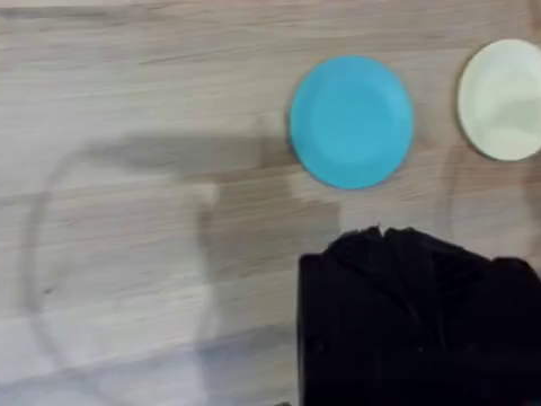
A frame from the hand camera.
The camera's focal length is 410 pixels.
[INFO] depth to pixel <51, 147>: 0.324 meters
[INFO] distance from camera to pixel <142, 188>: 0.337 meters
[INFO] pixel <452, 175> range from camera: 0.389 meters
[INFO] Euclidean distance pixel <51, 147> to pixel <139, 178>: 0.068 meters
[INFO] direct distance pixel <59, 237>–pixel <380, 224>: 0.271 meters
